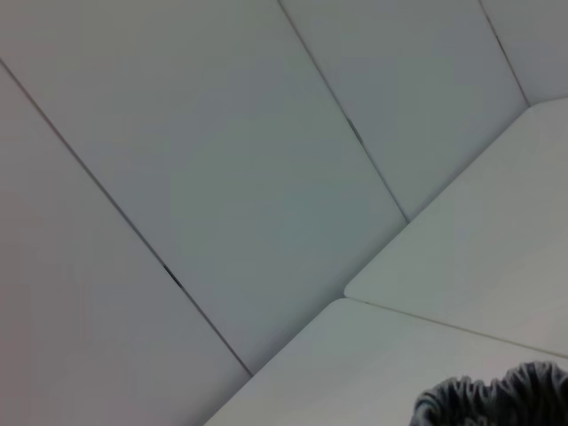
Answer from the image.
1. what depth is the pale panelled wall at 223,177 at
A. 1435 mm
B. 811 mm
B.
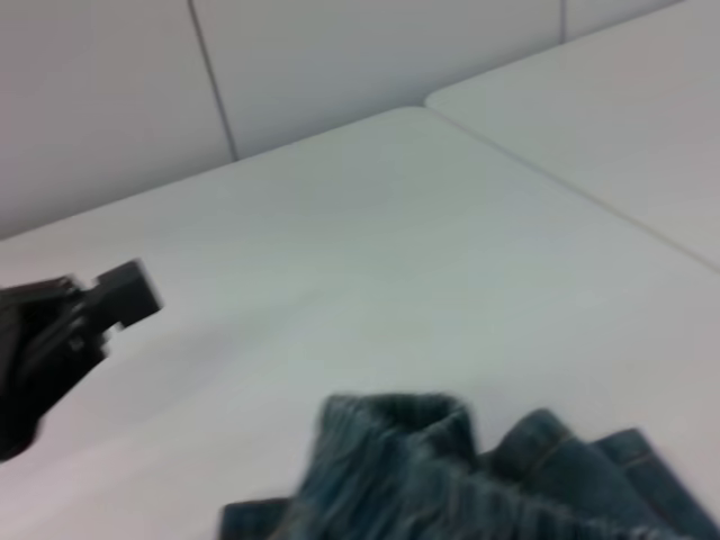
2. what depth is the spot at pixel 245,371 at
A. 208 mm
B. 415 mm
B.
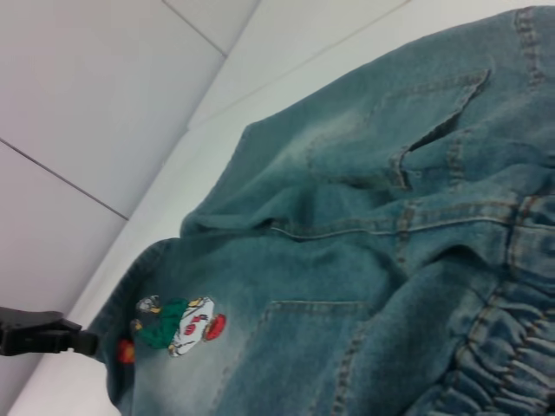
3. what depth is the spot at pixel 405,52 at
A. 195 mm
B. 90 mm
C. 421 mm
C.
